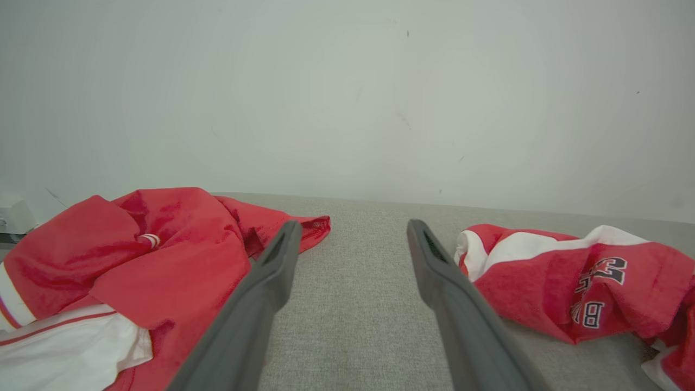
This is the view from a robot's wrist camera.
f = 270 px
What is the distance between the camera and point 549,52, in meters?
0.533 meters

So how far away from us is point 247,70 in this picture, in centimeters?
53.8 centimeters

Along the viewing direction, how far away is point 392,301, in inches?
9.1 inches

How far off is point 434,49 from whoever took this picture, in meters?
0.529 meters

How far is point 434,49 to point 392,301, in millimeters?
514 millimeters

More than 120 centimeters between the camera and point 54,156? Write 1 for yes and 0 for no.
0

